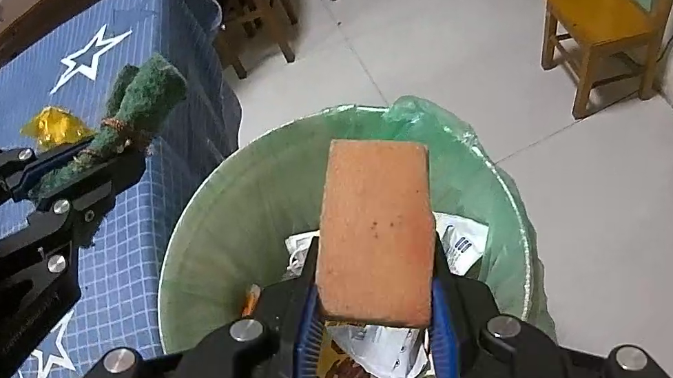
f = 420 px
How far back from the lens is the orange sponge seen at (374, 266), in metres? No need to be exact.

0.10 metres.

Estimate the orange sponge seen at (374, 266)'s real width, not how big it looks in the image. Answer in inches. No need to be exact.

1 inch.

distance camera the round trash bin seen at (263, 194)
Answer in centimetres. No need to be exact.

32 centimetres.

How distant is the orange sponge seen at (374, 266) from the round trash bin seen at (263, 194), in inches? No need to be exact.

10 inches.

